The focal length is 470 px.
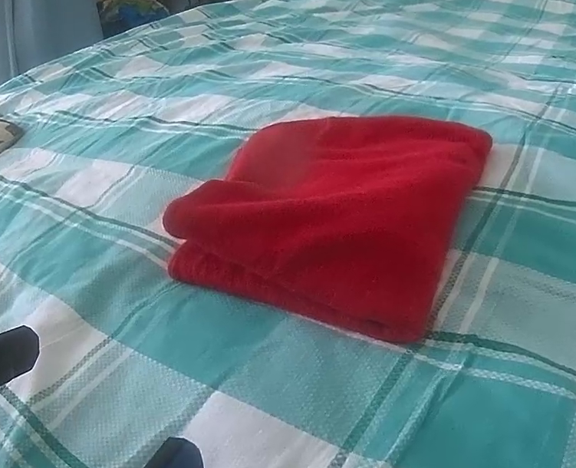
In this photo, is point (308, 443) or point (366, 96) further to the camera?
point (366, 96)

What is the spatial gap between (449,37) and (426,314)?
2.733 ft

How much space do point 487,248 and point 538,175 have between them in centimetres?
12.3

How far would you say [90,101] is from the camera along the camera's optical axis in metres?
0.74

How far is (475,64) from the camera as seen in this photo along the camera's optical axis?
2.358 feet

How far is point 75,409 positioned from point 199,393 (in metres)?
0.08

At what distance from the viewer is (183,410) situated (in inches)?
9.27

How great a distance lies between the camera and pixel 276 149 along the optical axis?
40.0cm

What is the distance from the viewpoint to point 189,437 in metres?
0.22

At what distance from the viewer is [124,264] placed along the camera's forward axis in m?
0.35

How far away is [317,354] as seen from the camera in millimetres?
255

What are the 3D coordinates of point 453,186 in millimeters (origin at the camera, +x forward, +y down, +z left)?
(324, -36, -117)

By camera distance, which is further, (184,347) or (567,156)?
(567,156)

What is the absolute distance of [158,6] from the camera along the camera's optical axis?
2.02 metres

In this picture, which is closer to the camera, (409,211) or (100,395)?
(100,395)

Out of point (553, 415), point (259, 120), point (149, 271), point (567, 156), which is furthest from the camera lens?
point (259, 120)

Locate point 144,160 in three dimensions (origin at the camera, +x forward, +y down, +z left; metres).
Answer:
(0.495, -0.081, 0.157)

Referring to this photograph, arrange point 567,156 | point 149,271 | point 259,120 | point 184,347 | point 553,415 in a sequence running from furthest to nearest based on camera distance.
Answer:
1. point 259,120
2. point 567,156
3. point 149,271
4. point 184,347
5. point 553,415

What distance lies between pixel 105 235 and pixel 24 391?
0.545 feet

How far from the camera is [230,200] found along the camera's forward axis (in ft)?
1.07

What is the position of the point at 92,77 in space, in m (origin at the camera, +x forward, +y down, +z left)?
(0.875, -0.323, 0.410)

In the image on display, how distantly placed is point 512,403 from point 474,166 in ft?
0.75

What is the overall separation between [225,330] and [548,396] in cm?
18.9
